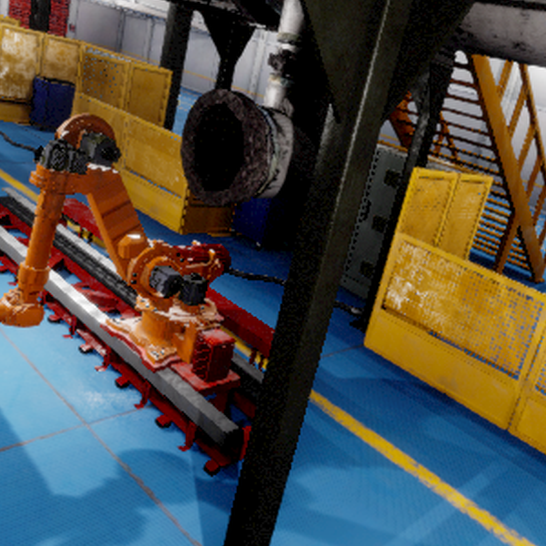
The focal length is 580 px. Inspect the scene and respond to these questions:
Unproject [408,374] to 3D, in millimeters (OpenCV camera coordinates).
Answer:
(1607, 1161, 6633)

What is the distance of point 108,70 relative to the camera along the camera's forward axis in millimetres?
12142

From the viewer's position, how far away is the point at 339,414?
557 centimetres

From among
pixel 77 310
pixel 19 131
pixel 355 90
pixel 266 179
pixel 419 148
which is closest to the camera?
pixel 355 90

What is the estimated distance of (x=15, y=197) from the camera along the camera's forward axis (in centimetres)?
847

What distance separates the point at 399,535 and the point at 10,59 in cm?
1451

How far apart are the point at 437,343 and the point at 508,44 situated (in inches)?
178

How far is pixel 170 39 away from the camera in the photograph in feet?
47.3

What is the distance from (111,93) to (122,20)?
36411 millimetres

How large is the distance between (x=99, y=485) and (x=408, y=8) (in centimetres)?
358

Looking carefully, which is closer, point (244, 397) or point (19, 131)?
point (244, 397)

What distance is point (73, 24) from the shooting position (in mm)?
42664

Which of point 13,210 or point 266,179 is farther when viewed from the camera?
point 13,210

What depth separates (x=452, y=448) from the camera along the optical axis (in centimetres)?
536

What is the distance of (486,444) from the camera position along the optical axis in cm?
552

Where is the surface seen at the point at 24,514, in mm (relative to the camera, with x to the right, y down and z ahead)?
(-1469, 1461, 3888)

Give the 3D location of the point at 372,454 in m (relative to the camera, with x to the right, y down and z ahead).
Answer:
(0.90, 1.57, 5.06)

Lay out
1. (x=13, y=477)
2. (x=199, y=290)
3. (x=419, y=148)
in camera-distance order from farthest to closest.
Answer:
(x=419, y=148)
(x=199, y=290)
(x=13, y=477)

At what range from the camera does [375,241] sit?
8.40 meters

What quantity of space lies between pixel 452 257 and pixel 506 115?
20275 millimetres

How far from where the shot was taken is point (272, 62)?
10.0 ft

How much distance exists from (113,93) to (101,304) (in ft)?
23.6

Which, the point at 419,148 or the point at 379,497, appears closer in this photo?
the point at 379,497
